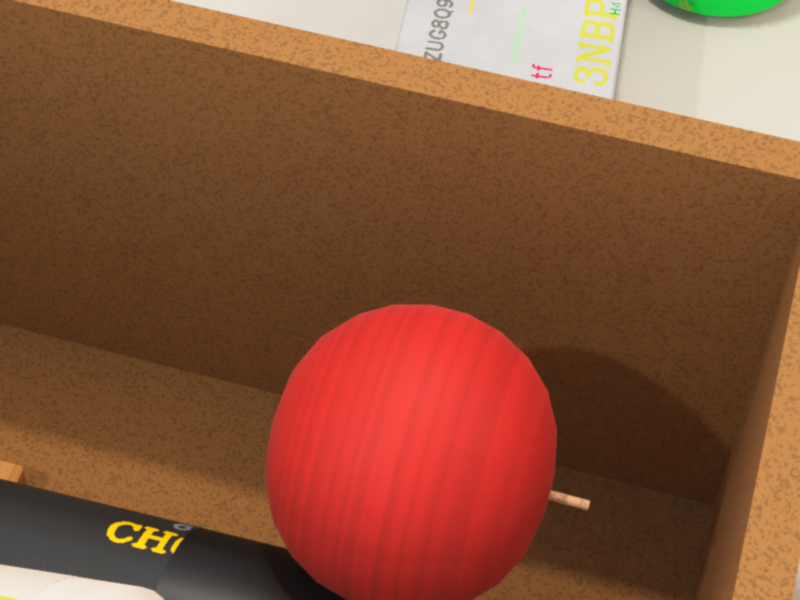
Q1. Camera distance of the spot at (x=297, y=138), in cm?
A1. 52.1

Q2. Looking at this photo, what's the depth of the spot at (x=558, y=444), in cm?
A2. 60.9

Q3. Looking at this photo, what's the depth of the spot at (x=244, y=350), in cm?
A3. 61.8

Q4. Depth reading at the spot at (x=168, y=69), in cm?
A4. 51.3

